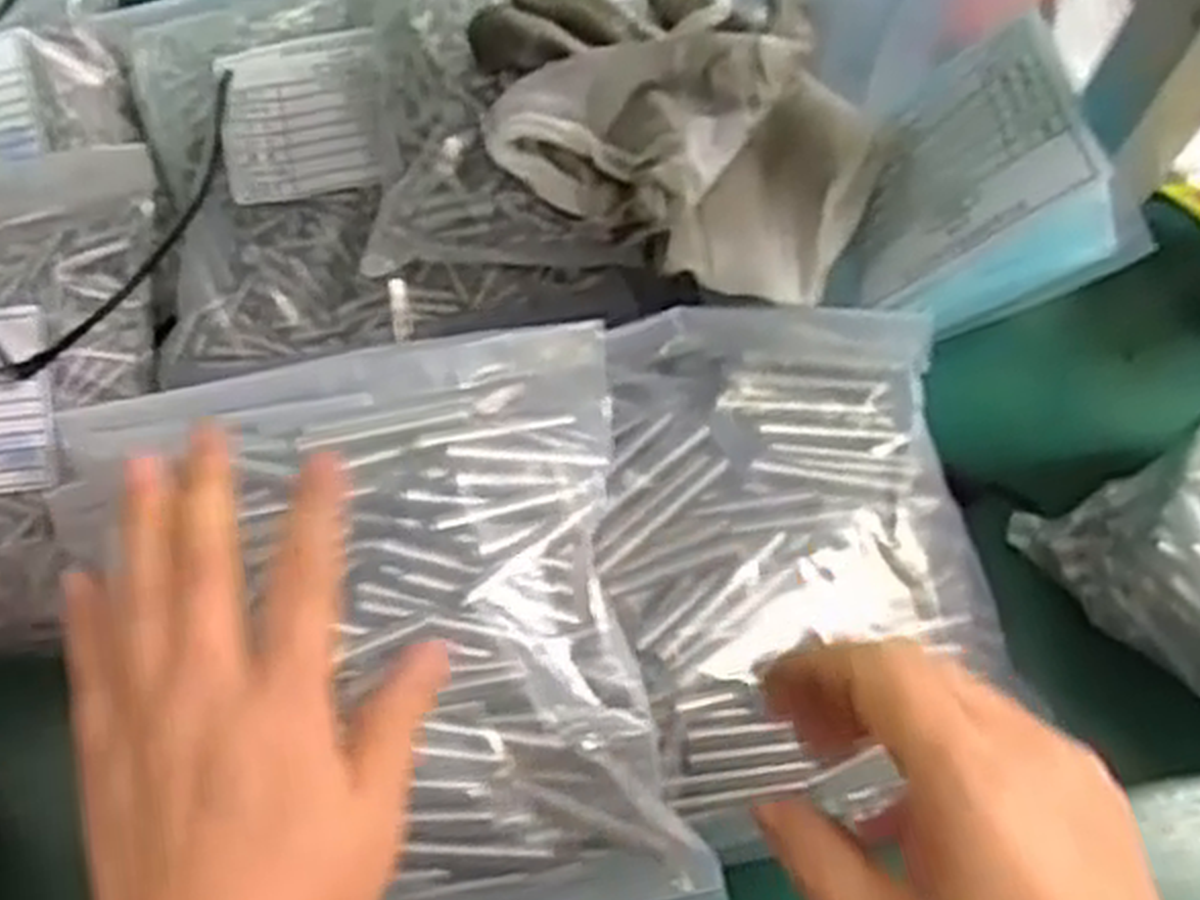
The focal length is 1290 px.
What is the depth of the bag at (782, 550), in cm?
44.6
